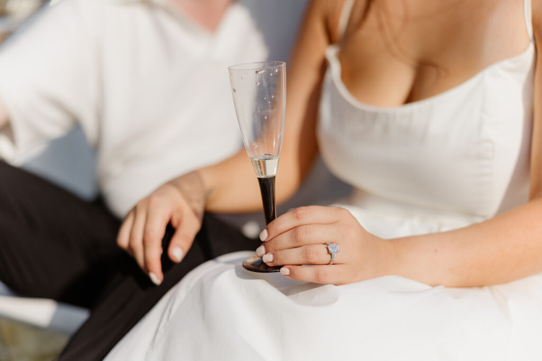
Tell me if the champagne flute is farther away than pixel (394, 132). Nope.
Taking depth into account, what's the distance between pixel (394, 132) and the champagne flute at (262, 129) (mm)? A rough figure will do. 242 millimetres
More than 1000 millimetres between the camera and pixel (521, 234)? Nope.
